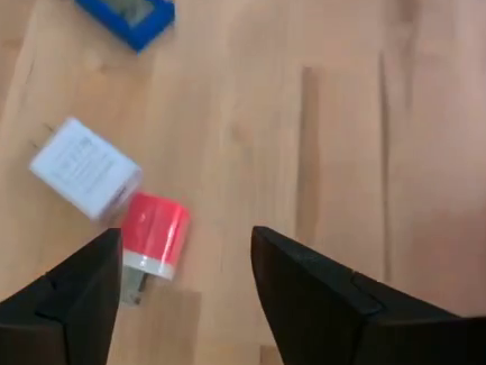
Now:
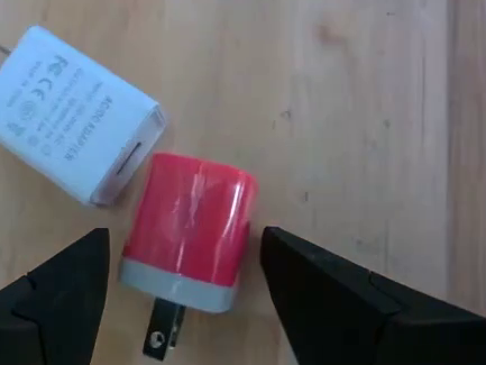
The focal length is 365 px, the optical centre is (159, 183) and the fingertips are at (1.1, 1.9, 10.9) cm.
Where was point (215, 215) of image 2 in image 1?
[166, 226]
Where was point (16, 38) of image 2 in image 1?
[59, 123]
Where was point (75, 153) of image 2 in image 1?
[90, 190]
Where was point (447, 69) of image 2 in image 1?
[298, 162]
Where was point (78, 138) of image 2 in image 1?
[92, 182]
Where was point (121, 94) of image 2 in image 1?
[118, 161]
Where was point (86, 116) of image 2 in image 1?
[98, 171]
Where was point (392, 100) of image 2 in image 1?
[268, 175]
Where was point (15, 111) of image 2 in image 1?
[57, 165]
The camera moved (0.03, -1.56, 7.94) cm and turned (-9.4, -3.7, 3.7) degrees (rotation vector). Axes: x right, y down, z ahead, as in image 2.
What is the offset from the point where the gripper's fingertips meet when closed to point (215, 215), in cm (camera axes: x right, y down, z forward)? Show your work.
Match in image 1: (166, 226)
Lens distortion: small
Without the rotation = (166, 226) rotated by (9.4, 3.7, -3.7) degrees = (190, 165)
Shift in y = 165 - 215 = -50 px
Pixels from centre = 165 - 183 = -18 px
Depth = (focal length · move down - pixels from centre · move ahead) / shift = (365 · (-1.56) - (-18) · 7.94) / (-50) = (-569.4 - (-142.92)) / (-50) = -426.48 / (-50) = 8.5 cm
Right of the camera = (x - centre x) · depth / focal length = (215 - 159) · 8.5 / 365 = 1.3 cm
Down from the camera = (y - centre y) · depth / focal length = (215 - 183) · 8.5 / 365 = 0.7 cm
Offset = (right, down, depth) - fingertips = (1.3, 0.7, 8.5) - (1.1, 1.9, 10.9) = (0.2, -1.2, -2.4) cm
Between the fingers? no
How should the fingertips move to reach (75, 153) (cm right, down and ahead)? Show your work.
Match in image 1: (90, 190)
Lens distortion: small
Without the rotation = (90, 190) rotated by (9.4, 3.7, -3.7) degrees = (112, 134)
Shift in x = 112 - 75 = 37 px
Pixels from centre = 112 - 159 = -47 px
Depth = (focal length · move right - pixels from centre · move ahead) / shift = (365 · 0.03 - (-47) · 7.94) / 37 = (10.95 - (-373.18)) / 37 = 384.13 / 37 = 10.4 cm
Right of the camera = (x - centre x) · depth / focal length = (75 - 159) · 10.4 / 365 = -2.4 cm
Down from the camera = (y - centre y) · depth / focal length = (153 - 183) · 10.4 / 365 = -0.9 cm
Offset = (right, down, depth) - fingertips = (-2.4, -0.9, 10.4) - (1.1, 1.9, 10.9) = (-3.5, -2.8, -0.5) cm
Between the fingers? no
